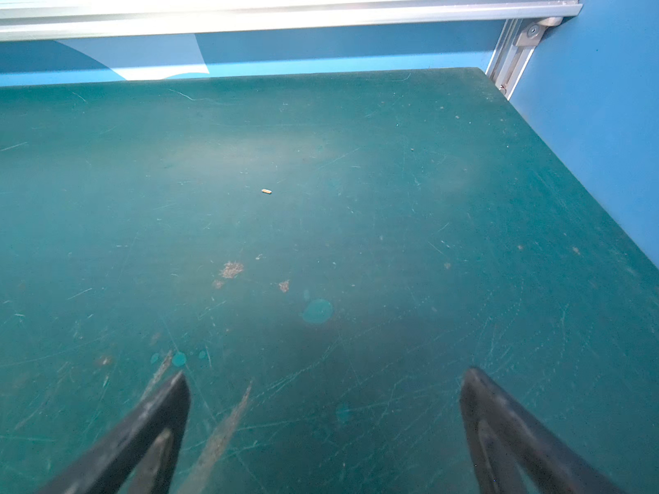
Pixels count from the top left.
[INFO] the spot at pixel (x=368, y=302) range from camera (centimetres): 18.8
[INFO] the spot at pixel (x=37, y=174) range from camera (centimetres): 24.9
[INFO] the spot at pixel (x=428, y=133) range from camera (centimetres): 29.1
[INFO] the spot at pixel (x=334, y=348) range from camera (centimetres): 17.1
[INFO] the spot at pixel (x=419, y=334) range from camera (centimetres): 17.7
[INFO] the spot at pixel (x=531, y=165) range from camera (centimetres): 26.5
